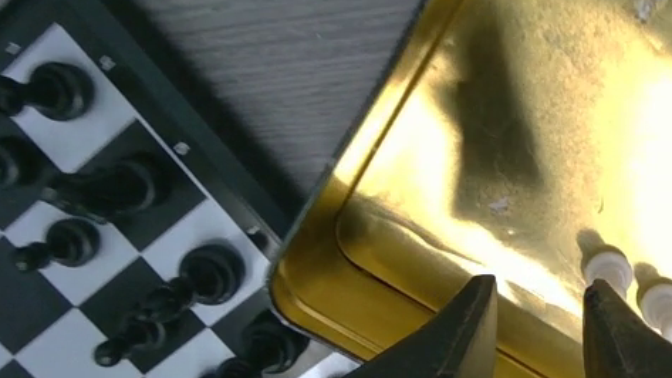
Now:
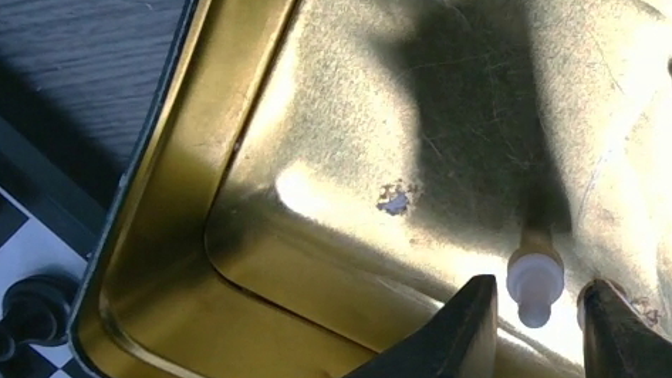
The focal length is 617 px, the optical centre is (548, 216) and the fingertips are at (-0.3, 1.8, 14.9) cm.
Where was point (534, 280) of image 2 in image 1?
[609, 272]
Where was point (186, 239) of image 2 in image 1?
[325, 228]
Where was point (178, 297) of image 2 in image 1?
[321, 271]
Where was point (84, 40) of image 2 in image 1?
[262, 60]
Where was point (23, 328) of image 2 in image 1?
[199, 286]
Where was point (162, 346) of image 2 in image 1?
[316, 304]
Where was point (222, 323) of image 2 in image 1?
[351, 292]
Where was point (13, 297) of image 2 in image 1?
[191, 261]
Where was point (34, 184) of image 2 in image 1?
[218, 172]
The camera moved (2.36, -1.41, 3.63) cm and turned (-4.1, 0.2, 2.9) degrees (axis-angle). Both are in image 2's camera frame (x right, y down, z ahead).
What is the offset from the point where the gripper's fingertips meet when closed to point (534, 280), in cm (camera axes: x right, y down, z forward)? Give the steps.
Same point in image 1: (609, 272)
Lens distortion: small
With the camera's turn undone = (609, 272) rotated by (4.1, -0.2, -2.9) degrees = (608, 225)
Parallax in x = 608 - 534 = 74 px
Pixels from centre = 608 - 548 = 60 px
Depth = (focal length * move right - pixels from centre * move ahead) / parallax = (617 * 2.36 - 60 * 3.63) / 74 = (1456.12 - 217.8) / 74 = 1238.32 / 74 = 16.7 cm
Right of the camera = (x - centre x) * depth / focal length = (534 - 548) * 16.7 / 617 = -0.4 cm
Down from the camera = (y - centre y) * depth / focal length = (280 - 216) * 16.7 / 617 = 1.7 cm
From the fingertips = (right, down, depth) - fingertips = (-0.4, 1.7, 16.7) - (-0.3, 1.8, 14.9) = (-0.1, -0.1, 1.8) cm
Is that point where the fingertips would close? maybe
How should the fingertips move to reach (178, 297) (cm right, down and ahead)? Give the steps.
Same point in image 1: (321, 271)
Lens distortion: small
With the camera's turn undone = (321, 271) rotated by (4.1, -0.2, -2.9) degrees = (322, 238)
Parallax in x = 322 - 178 = 144 px
Pixels from centre = 322 - 548 = -226 px
Depth = (focal length * move right - pixels from centre * move ahead) / parallax = (617 * 2.36 - (-226) * 3.63) / 144 = (1456.12 - (-820.38)) / 144 = 2276.5 / 144 = 15.8 cm
Right of the camera = (x - centre x) * depth / focal length = (178 - 548) * 15.8 / 617 = -9.5 cm
Down from the camera = (y - centre y) * depth / focal length = (297 - 216) * 15.8 / 617 = 2.1 cm
From the fingertips = (right, down, depth) - fingertips = (-9.5, 2.1, 15.8) - (-0.3, 1.8, 14.9) = (-9.2, 0.3, 0.9) cm
Is that point where the fingertips would close? no
